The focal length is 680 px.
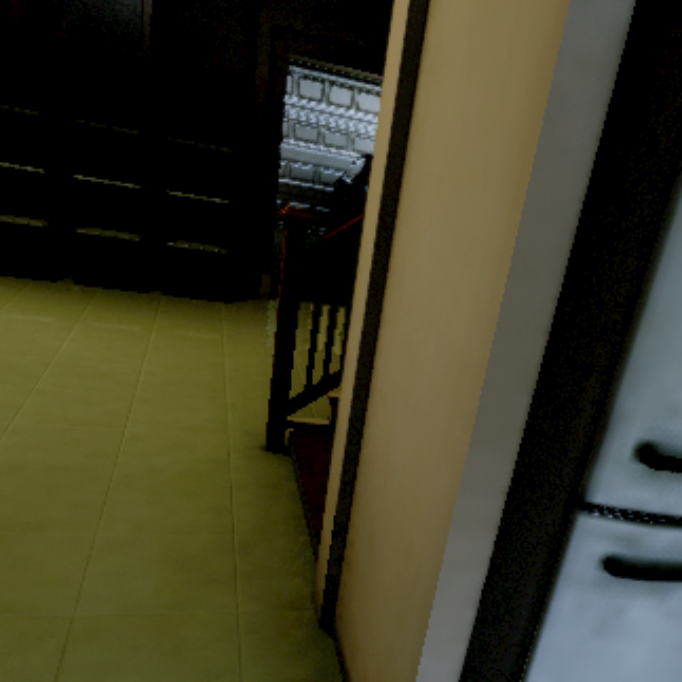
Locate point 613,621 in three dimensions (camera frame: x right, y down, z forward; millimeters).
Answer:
(618, 635, 1384)

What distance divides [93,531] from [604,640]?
1.97 m

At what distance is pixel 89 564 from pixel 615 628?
1831 mm

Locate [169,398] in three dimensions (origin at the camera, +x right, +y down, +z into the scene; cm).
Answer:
(-96, 36, 408)

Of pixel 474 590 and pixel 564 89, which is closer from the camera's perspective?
pixel 564 89

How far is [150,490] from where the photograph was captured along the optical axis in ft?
9.80

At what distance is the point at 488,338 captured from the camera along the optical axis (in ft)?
3.76

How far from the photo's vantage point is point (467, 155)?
135cm

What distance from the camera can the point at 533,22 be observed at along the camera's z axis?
1.13 m

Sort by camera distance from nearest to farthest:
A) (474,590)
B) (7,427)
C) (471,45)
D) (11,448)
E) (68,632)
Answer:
(474,590) → (471,45) → (68,632) → (11,448) → (7,427)

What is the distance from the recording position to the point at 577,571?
1.36 meters

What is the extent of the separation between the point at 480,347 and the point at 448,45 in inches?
28.1

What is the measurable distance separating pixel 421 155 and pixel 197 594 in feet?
5.28

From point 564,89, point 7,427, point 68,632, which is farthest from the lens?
point 7,427

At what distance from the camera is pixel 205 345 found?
5192 millimetres

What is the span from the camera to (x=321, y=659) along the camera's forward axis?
2039 millimetres

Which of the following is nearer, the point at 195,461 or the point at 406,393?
the point at 406,393

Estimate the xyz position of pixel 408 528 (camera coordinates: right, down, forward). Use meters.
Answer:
(0.15, 0.43, 1.47)

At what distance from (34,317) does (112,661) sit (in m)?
3.72

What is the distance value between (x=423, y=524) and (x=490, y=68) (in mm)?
866

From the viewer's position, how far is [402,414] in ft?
5.27

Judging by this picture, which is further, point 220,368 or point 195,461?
point 220,368

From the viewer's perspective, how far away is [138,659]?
6.48ft
